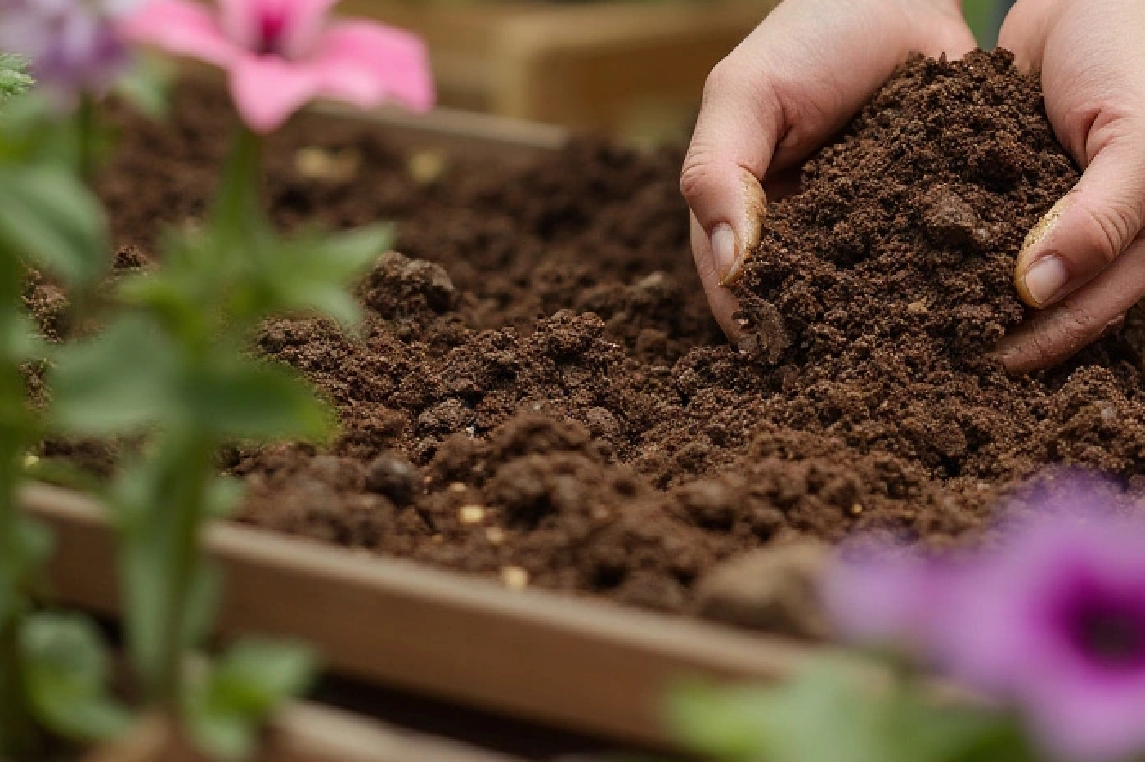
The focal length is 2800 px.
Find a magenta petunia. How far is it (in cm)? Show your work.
Location: (287, 38)
Opposite edges: (146, 2), (431, 79)
Size in the image = sqrt((431 - 146)^2 + (79 - 2)^2) = 295 px
Actual size ≈ 7.3 cm
Distance = focal length * actual size / size in the image = 2800 * 7.3 / 295 = 69.3 cm
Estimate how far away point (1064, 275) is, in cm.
91.8
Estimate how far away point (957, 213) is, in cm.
93.0
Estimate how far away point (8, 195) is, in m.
0.657
